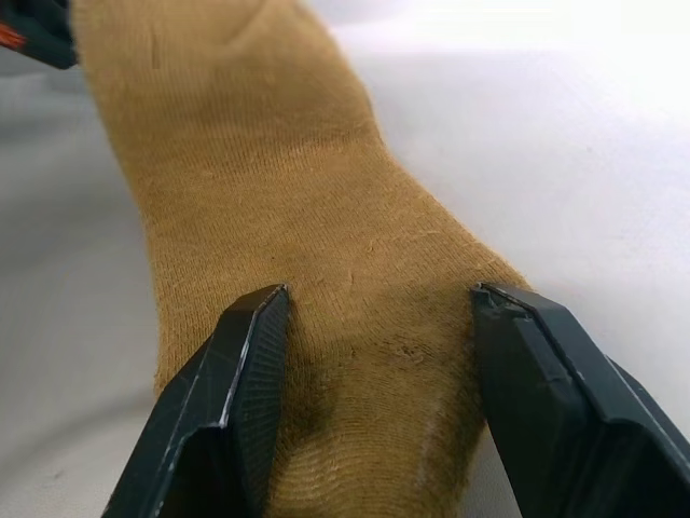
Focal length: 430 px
Q1. I'm trying to figure out if the spot at (288, 458) or the spot at (229, 36) is closer to the camera. Which?
A1. The spot at (288, 458).

Q2. How far away from the viewer does the spot at (279, 474) sit?
A2. 8.2 centimetres.

Q3. What's the range from the camera to the spot at (510, 449)?
A3. 7.1 centimetres.

Q4. how far away is the spot at (522, 311) from the camera in this shot
A4. 7.5 centimetres.

Q5. In terms of distance to the camera, which is greater: the spot at (583, 134) or the spot at (128, 86)?
A5. The spot at (583, 134).

Q6. If you stretched a string from the spot at (279, 474) straight to the spot at (288, 458), how long would it be?
A6. 0.3 centimetres.

